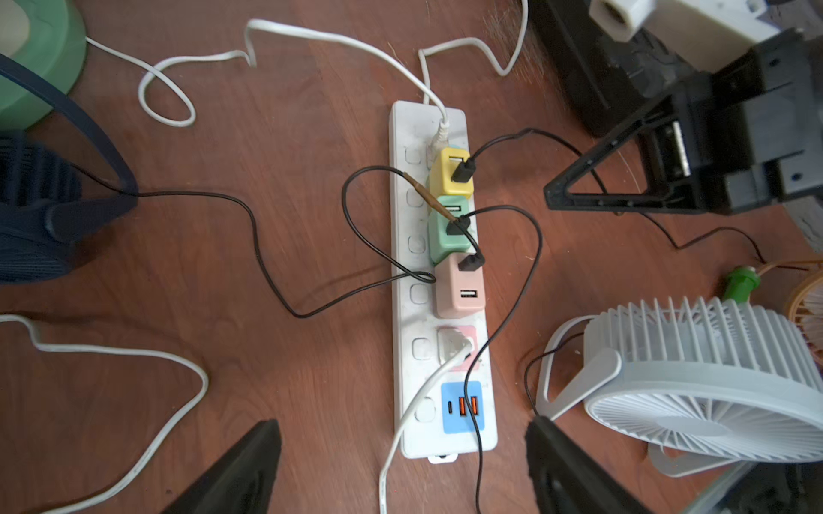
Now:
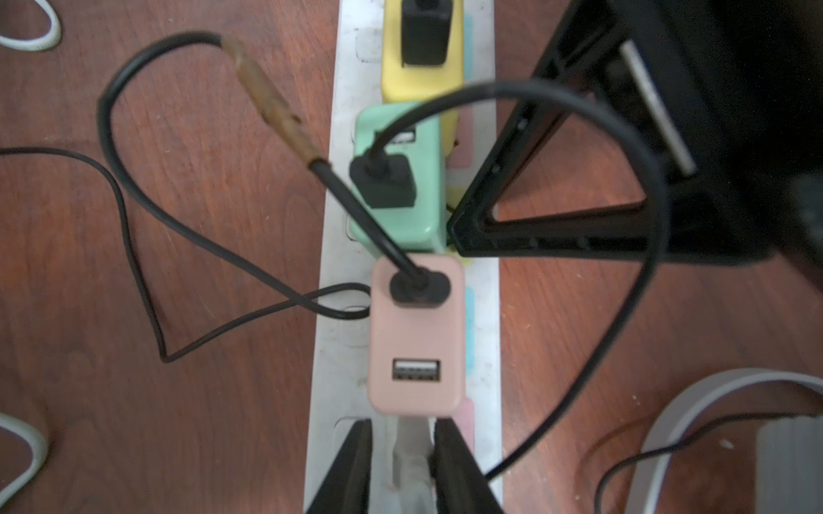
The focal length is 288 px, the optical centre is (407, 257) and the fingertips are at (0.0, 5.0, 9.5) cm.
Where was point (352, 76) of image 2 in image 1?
[401, 168]
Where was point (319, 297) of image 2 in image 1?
[395, 279]
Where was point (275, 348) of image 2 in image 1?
[355, 314]
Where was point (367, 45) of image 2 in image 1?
[411, 156]
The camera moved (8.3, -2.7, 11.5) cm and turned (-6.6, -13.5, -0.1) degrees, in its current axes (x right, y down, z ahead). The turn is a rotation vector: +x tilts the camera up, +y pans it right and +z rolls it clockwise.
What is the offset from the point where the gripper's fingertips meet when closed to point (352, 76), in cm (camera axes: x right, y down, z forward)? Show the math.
Same point in image 1: (401, 168)
Lens distortion: small
With the camera's turn undone = (401, 168) rotated by (6.6, 13.5, 0.1) degrees = (471, 127)
Parallax in x = 471 - 352 = 119 px
Pixels from centre = 471 - 407 = 64 px
Depth = (focal length × move right - pixels from centre × move ahead) / parallax = (288 × 8.3 - 64 × 11.5) / 119 = (2390.4 - 736) / 119 = 1654.4 / 119 = 13.9 cm
Right of the camera ≈ -2.7 cm
Down from the camera ≈ -8.2 cm
From the fingertips = (right, down, depth) - fingertips = (-2.7, -8.2, 13.9) - (0.0, 5.0, 9.5) = (-2.7, -13.2, 4.4) cm
Between the fingers? no
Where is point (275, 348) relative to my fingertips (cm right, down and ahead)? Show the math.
Same point in image 1: (355, 314)
Lens distortion: small
With the camera's turn undone = (355, 314) rotated by (6.6, 13.5, 0.1) degrees = (424, 279)
Parallax in x = 424 - 275 = 149 px
Pixels from centre = 424 - 407 = 17 px
Depth = (focal length × move right - pixels from centre × move ahead) / parallax = (288 × 8.3 - 17 × 11.5) / 149 = (2390.4 - 195.5) / 149 = 2194.9 / 149 = 14.7 cm
Right of the camera ≈ -6.8 cm
Down from the camera ≈ 4.3 cm
From the fingertips = (right, down, depth) - fingertips = (-6.8, 4.3, 14.7) - (0.0, 5.0, 9.5) = (-6.8, -0.7, 5.2) cm
Between the fingers? no
